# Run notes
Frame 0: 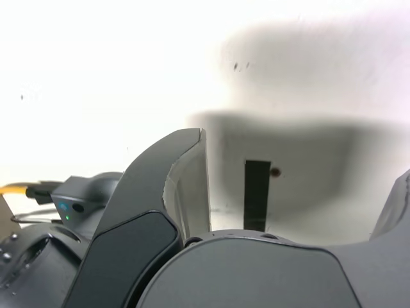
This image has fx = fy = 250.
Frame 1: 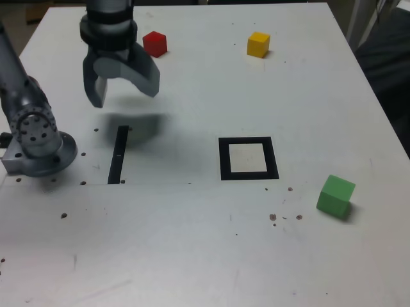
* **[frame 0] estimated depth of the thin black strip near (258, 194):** 21 centimetres.
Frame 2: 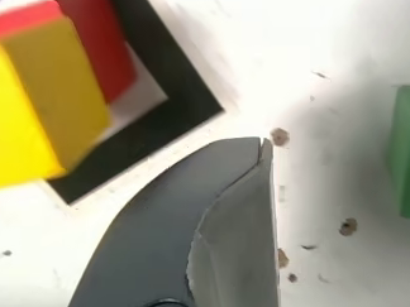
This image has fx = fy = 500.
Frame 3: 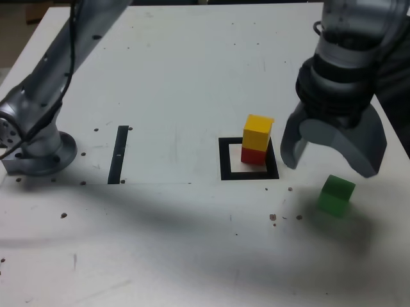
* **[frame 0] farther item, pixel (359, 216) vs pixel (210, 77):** Pixel (359, 216).
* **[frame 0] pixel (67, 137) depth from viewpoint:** 22 centimetres.
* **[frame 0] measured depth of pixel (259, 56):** 16 centimetres.
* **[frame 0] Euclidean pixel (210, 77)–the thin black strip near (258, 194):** 10 centimetres.
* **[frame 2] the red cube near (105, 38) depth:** 20 centimetres.
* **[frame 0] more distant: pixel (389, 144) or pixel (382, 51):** Pixel (389, 144).
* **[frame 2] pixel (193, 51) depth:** 21 centimetres.
